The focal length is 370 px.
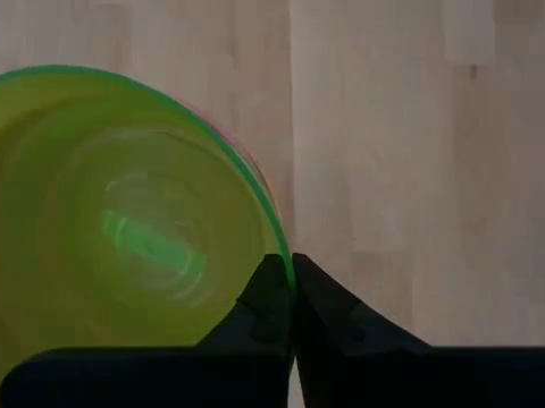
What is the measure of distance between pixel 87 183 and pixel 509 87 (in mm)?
332

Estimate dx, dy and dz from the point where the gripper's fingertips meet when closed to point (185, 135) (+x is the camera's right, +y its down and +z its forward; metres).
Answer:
(-0.039, -0.046, 0.030)

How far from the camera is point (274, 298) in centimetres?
7.4

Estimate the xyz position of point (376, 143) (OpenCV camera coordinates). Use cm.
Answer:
(8.3, -4.9, 30.0)

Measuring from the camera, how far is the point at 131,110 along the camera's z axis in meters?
0.13

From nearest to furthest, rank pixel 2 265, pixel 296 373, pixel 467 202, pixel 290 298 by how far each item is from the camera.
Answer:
pixel 290 298
pixel 2 265
pixel 296 373
pixel 467 202

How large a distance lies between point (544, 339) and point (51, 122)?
35.2cm

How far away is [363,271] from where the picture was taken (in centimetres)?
28.3

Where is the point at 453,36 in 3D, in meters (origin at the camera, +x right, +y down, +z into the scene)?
(0.154, -0.143, 0.318)

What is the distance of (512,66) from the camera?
316mm

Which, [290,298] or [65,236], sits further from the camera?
[65,236]

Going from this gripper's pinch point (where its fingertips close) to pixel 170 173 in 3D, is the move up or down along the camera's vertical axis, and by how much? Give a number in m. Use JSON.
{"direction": "up", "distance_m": 0.032}

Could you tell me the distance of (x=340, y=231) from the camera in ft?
0.94

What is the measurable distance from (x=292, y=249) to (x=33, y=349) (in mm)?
182

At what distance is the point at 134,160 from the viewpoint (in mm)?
145

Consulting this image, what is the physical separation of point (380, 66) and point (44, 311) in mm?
293

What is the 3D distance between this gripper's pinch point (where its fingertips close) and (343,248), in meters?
0.18

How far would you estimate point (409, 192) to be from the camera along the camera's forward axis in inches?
11.60

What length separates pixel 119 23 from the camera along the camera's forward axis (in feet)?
1.00

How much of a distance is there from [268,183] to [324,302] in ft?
0.72

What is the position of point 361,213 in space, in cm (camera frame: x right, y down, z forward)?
(6.9, 0.8, 29.0)

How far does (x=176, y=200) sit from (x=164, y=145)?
2.2cm

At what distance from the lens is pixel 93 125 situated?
0.447ft

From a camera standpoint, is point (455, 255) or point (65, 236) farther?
point (455, 255)

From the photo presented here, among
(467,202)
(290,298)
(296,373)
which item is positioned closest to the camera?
(290,298)

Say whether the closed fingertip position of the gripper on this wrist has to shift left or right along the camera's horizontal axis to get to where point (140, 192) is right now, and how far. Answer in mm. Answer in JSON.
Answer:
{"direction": "left", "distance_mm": 60}

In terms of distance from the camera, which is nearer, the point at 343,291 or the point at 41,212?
the point at 343,291
